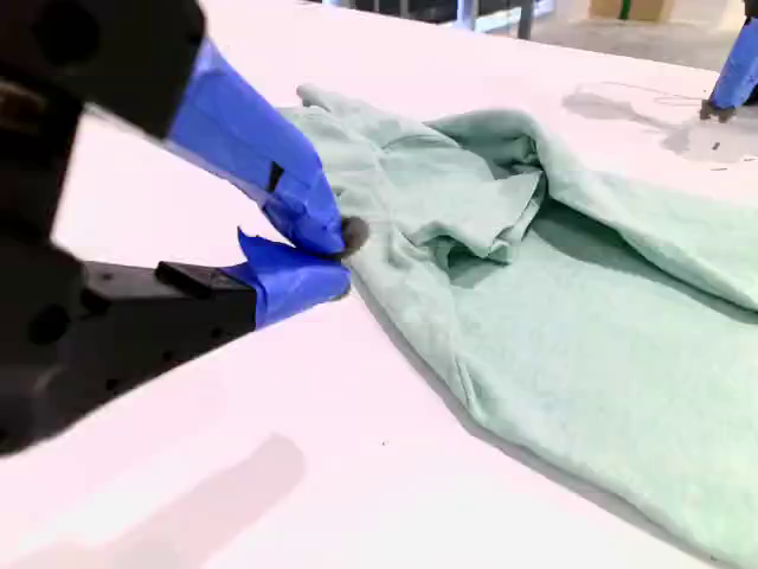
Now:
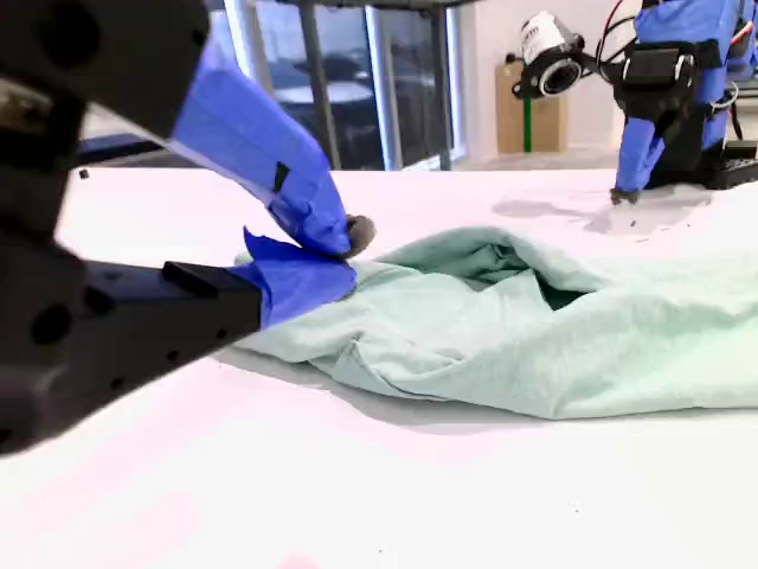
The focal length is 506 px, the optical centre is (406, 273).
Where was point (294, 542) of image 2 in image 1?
[295, 421]
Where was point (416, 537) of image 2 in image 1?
[401, 438]
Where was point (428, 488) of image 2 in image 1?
[421, 396]
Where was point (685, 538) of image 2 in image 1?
[643, 488]
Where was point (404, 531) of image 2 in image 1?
[392, 430]
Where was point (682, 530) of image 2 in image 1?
[644, 480]
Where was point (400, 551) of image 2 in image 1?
[385, 448]
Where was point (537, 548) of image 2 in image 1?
[506, 469]
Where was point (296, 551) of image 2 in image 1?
[296, 430]
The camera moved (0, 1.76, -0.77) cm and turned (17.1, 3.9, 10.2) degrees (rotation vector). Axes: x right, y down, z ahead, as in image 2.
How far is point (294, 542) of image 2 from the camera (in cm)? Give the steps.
In image 1: (295, 421)
Lens distortion: too large to triangulate
Depth by eye ≈ 12.9 cm
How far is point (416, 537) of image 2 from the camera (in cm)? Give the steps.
In image 1: (401, 438)
Lens distortion: too large to triangulate
Depth by eye ≈ 12.7 cm
